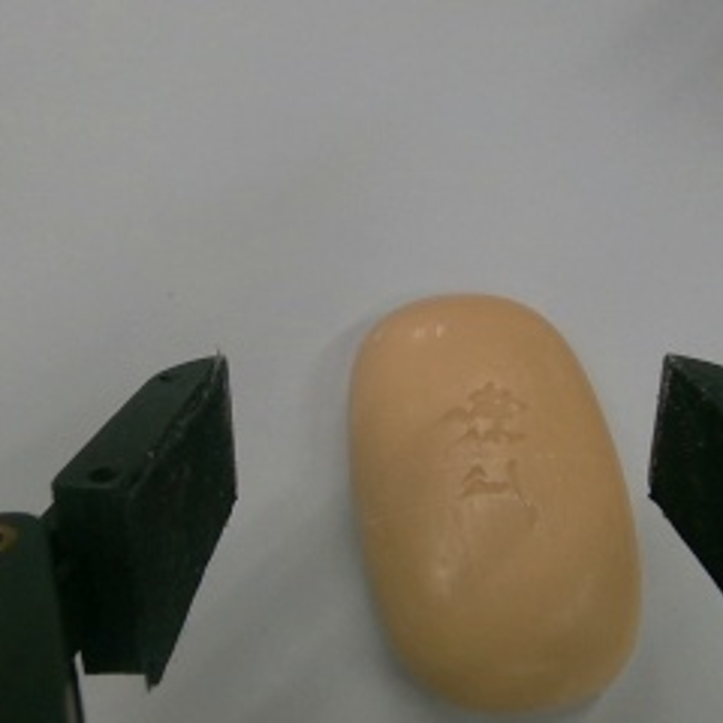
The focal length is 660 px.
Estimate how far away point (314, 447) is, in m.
0.16
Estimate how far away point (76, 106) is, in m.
0.21
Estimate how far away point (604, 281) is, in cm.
18.7
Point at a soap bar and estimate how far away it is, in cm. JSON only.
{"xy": [492, 498], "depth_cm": 13.0}
